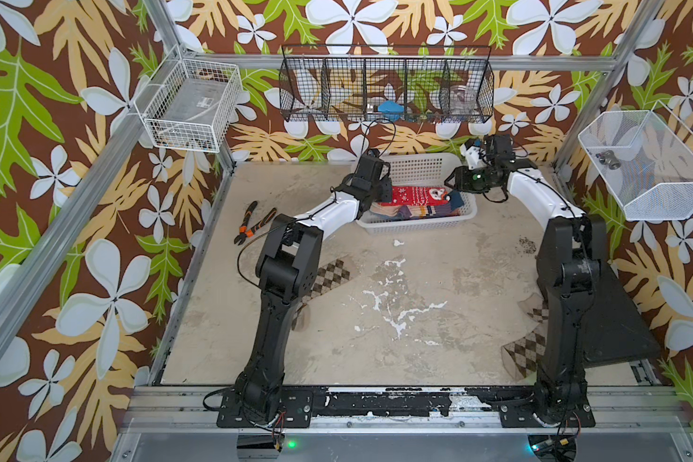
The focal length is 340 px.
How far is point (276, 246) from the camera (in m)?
0.599
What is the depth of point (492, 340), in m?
0.855
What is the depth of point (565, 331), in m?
0.621
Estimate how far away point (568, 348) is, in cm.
63.0
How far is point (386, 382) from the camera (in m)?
0.795
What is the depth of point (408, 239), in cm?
103.4
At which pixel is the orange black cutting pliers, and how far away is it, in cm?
(271, 212), 107.4 cm
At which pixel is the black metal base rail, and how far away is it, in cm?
(298, 409), 75.1 cm
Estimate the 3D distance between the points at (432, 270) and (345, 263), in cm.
24.7
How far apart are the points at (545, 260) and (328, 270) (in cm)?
56.8
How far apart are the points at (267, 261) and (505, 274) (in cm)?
66.5
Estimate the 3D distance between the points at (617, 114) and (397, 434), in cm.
99.3
